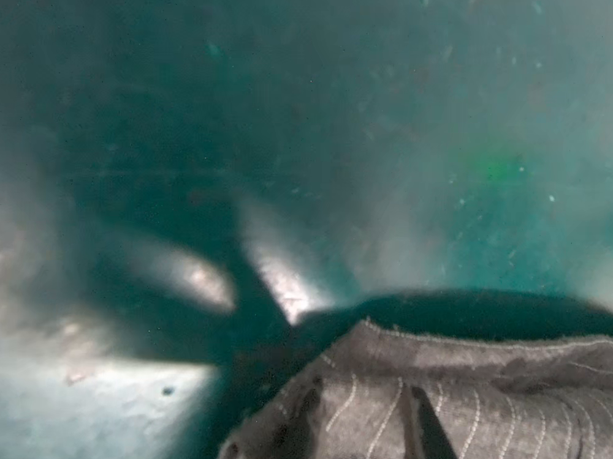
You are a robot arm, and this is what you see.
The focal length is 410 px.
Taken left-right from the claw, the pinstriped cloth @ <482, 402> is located 35 mm right.
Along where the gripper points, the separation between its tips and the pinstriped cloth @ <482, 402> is 20 mm.
